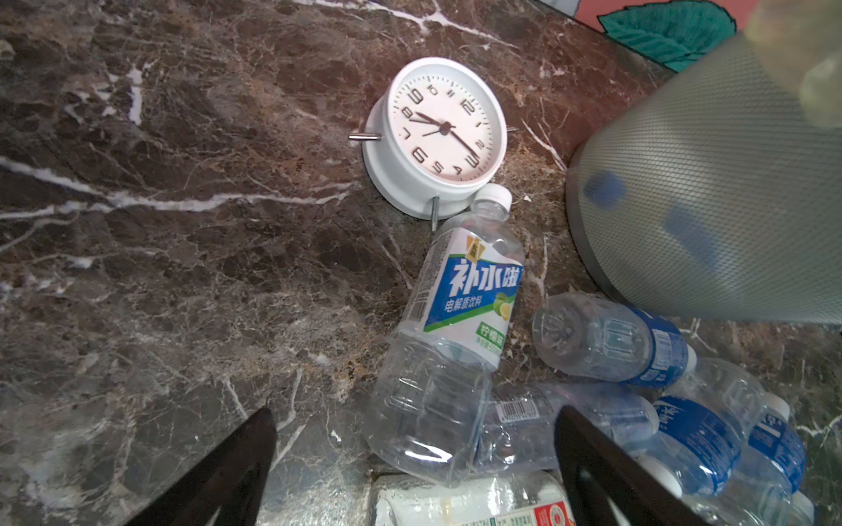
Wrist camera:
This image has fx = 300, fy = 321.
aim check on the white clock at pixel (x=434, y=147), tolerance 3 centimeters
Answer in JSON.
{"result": false}
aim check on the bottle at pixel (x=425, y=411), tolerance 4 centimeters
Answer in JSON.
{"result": false}
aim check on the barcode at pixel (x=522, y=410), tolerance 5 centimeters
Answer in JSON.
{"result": false}
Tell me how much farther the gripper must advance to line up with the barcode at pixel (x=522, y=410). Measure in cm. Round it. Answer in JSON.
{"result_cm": 7}
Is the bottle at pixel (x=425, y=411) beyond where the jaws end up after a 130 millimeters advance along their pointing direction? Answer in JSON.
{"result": false}
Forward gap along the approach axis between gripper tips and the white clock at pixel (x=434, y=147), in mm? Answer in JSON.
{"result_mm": 175}
